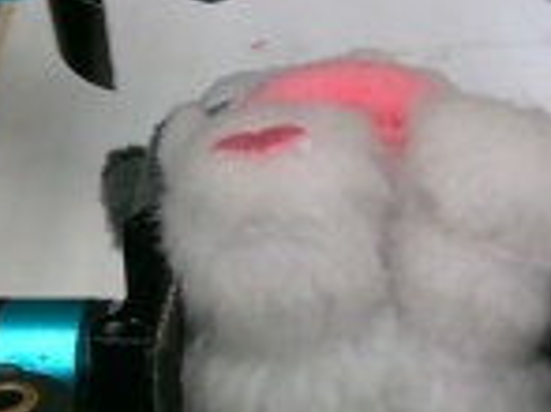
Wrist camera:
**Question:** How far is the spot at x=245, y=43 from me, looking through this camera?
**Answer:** 458 mm.

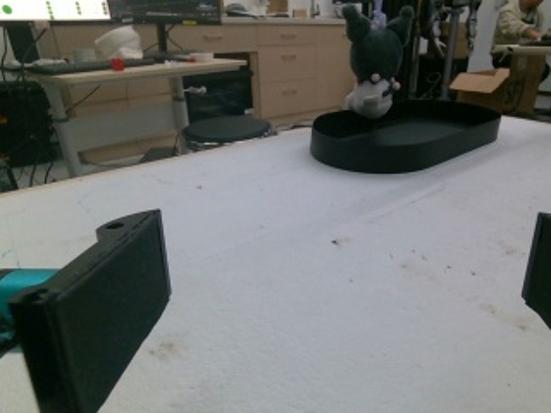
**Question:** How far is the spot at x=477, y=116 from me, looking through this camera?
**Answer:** 520 mm.

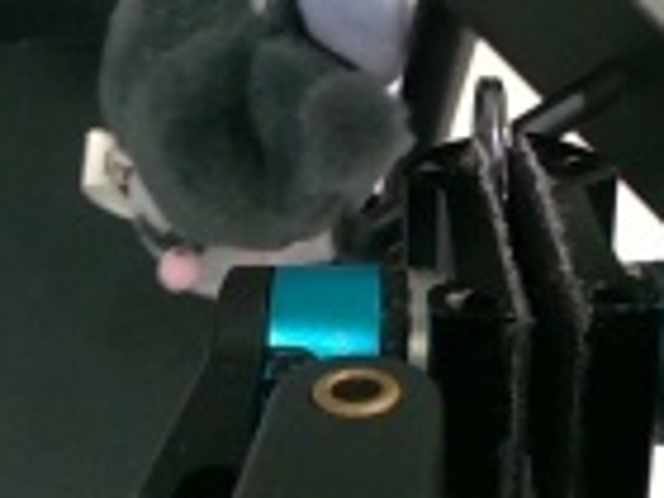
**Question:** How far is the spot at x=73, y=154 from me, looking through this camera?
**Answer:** 318 mm.

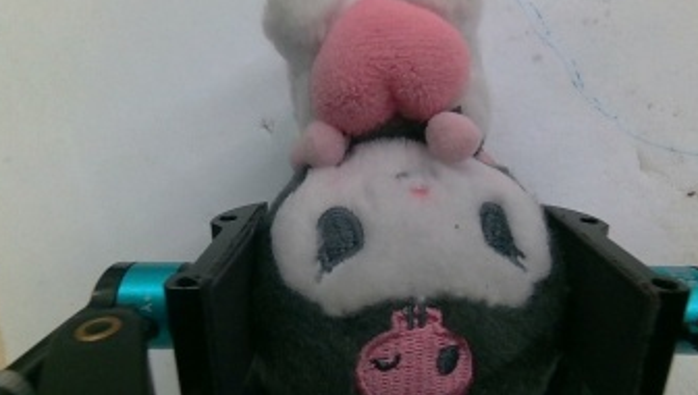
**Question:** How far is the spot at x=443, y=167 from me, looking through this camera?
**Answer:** 82 mm.

